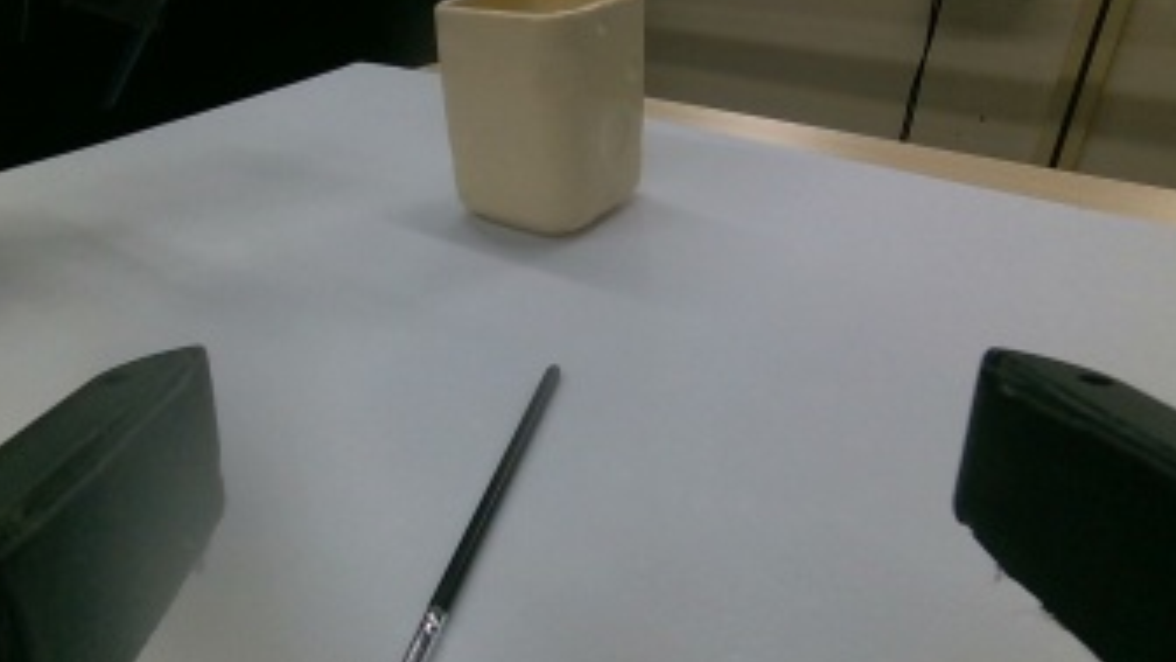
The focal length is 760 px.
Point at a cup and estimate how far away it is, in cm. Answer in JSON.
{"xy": [537, 33], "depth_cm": 32.8}
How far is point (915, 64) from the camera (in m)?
1.360
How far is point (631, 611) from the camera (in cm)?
20.3
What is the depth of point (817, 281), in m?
0.336
